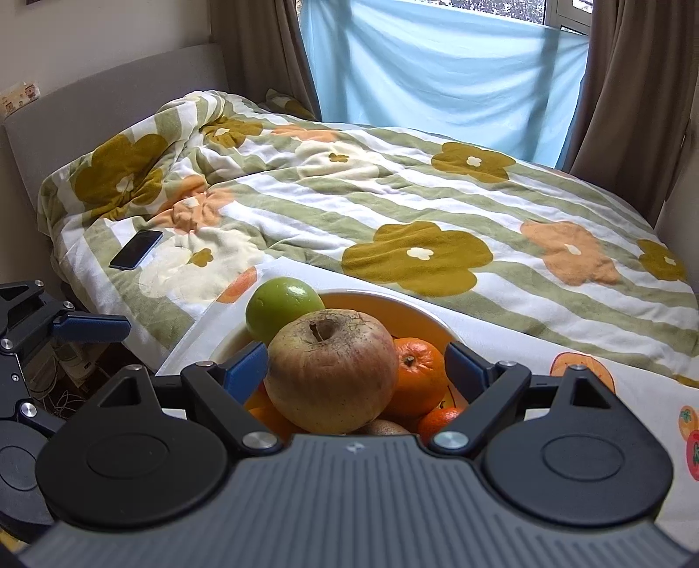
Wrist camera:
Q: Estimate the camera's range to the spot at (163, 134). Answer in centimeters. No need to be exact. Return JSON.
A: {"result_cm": 71}
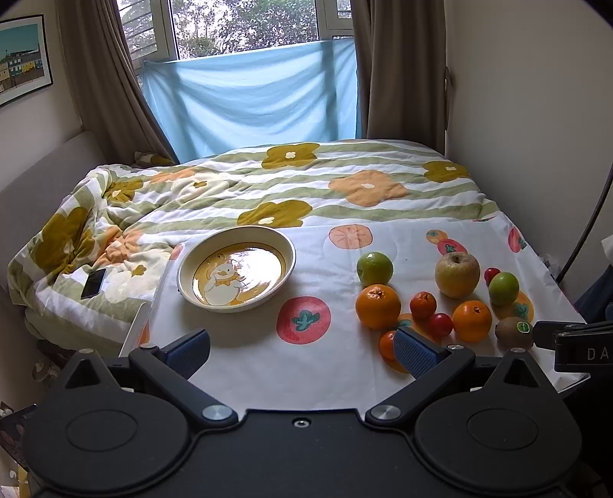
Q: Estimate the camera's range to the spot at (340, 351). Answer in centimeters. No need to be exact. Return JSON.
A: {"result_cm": 35}
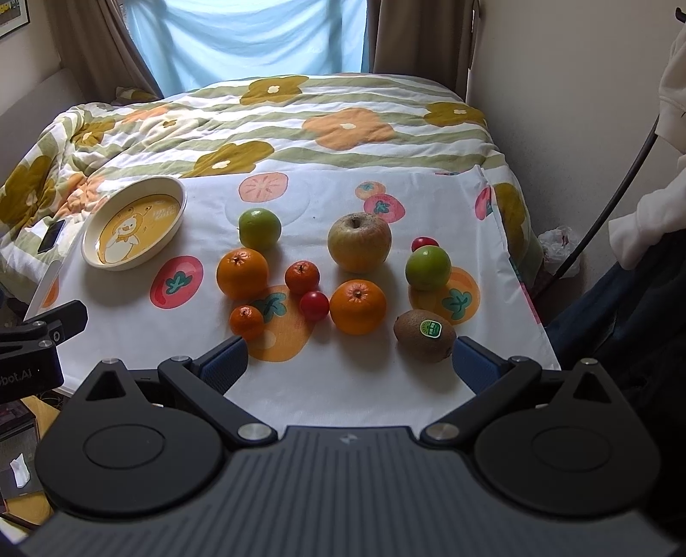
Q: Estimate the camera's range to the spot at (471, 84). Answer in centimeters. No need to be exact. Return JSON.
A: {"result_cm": 128}
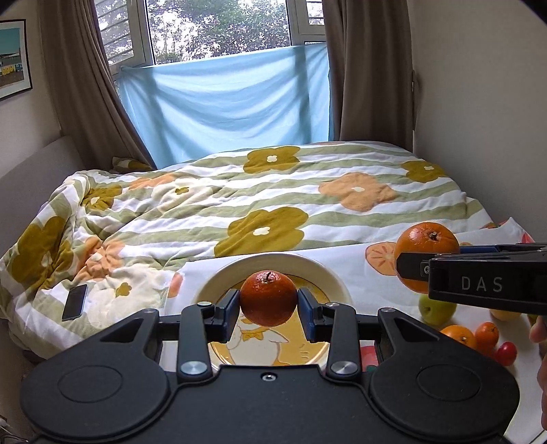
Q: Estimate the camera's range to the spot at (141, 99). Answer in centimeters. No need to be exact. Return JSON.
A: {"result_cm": 128}
